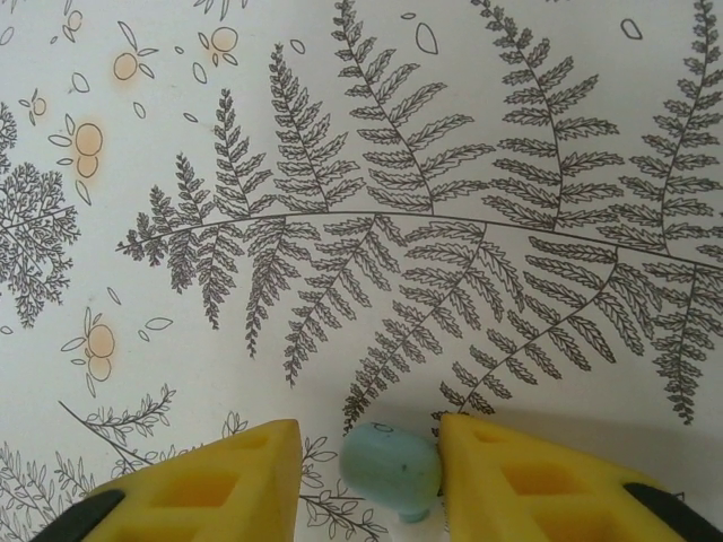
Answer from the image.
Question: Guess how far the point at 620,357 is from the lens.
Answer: Approximately 83 mm.

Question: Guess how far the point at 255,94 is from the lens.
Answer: Approximately 111 mm.

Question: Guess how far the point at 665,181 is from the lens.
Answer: Approximately 81 mm.

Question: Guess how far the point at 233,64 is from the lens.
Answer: Approximately 114 mm.

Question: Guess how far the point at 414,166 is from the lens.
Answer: Approximately 97 mm.

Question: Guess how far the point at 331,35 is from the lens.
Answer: Approximately 105 mm.

